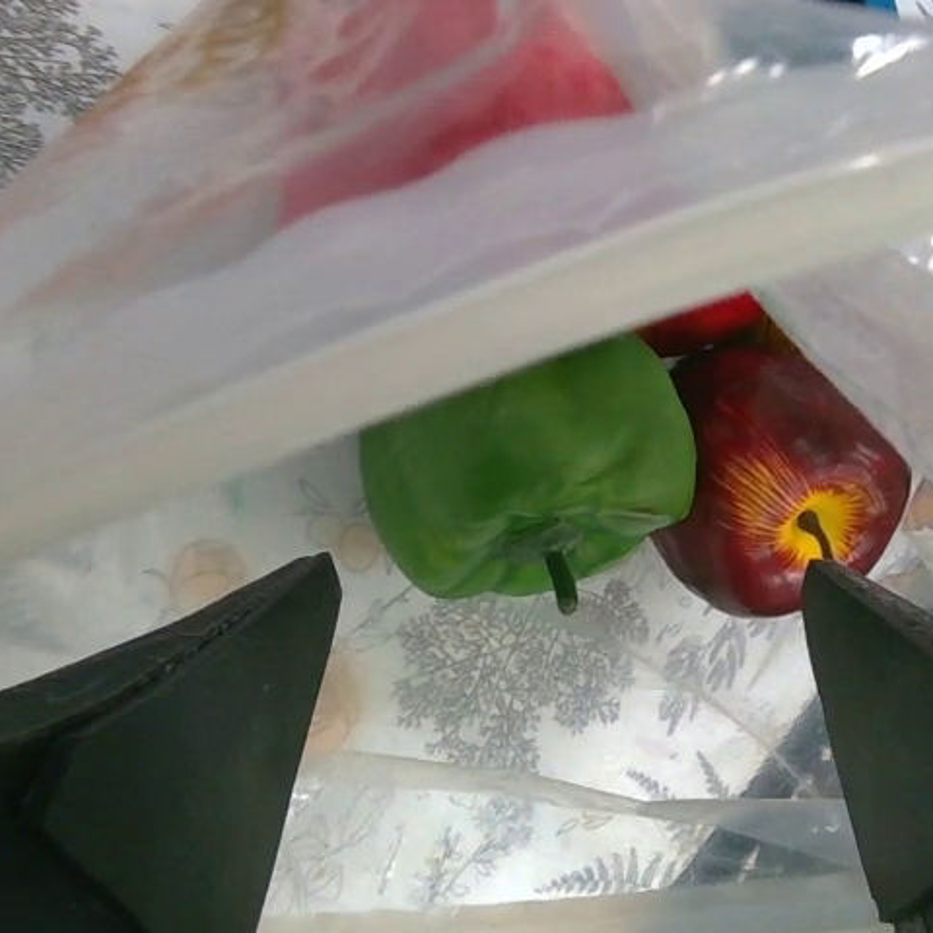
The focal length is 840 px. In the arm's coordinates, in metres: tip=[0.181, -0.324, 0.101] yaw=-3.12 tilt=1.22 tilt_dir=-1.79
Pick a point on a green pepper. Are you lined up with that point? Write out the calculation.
Green pepper: at (523, 477)
Going straight down, the gripper lands at: (383, 624)
Error right in the image ≈ 0.003 m
Error up in the image ≈ 0.024 m
Image right, in the arm's axes = (cos(yaw), sin(yaw)) = (cos(-3.12), sin(-3.12)) = (-1.000, -0.022)
Image up, in the arm's axes = (-sin(yaw), cos(yaw)) = (0.022, -1.000)
Move = error right × image right + error up × image up = 0.003 × (-1.000, -0.022) + 0.024 × (0.022, -1.000) = (-0.002, -0.024) m
New position = tip + move = (0.181, -0.324) + (-0.002, -0.024) = (0.179, -0.348) m
Distance to move = √((-0.002)² + (-0.024)²) = 0.024 m
Lined up (within 0.02 m)? 0.024 ≥ 0.02, so no
